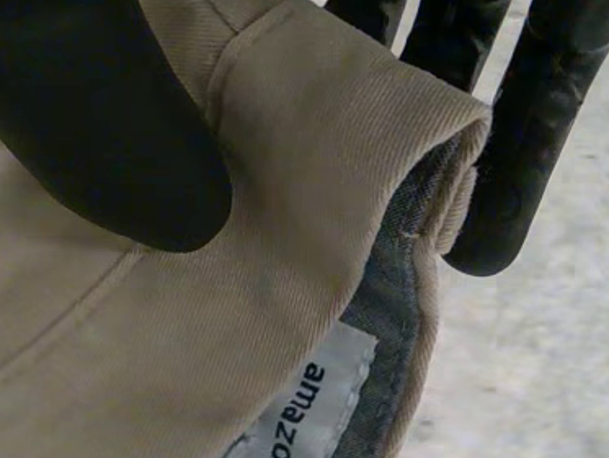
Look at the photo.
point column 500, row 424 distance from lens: 0.548 m
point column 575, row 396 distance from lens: 0.526 m
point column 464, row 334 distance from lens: 0.566 m
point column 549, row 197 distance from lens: 0.549 m
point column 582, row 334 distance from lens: 0.529 m
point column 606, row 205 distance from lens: 0.529 m
